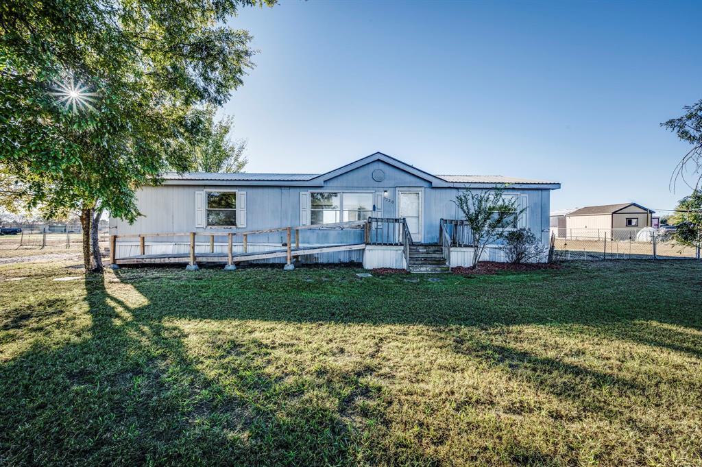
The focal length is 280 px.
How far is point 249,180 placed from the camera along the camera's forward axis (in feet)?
33.4

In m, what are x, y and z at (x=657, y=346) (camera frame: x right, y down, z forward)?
(3.77, 1.39, 3.39)

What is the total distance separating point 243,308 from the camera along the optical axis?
490 centimetres

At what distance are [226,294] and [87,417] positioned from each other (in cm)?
381

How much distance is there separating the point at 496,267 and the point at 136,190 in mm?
12633

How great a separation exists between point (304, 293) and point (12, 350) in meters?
4.07

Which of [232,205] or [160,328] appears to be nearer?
[160,328]

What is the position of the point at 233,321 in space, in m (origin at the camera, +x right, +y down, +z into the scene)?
(-1.81, 1.35, 4.26)

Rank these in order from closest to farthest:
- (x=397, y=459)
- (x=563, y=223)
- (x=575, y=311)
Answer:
(x=397, y=459) → (x=575, y=311) → (x=563, y=223)

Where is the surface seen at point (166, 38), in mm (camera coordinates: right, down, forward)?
(-5453, -5767, 8180)

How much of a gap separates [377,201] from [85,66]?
8295 mm

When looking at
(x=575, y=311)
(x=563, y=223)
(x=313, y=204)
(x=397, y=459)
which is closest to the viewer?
(x=397, y=459)

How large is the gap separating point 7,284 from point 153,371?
283 inches

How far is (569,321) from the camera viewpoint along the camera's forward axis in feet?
14.2

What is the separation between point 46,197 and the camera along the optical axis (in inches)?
182

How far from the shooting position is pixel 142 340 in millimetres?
3537

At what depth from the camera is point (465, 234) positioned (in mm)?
10305

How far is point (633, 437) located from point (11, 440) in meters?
4.27

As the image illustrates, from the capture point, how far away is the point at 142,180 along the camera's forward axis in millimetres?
5570

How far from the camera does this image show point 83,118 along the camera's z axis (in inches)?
173

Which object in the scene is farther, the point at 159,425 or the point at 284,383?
the point at 284,383

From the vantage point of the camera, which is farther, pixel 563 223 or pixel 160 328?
pixel 563 223

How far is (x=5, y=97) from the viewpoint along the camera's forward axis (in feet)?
11.8
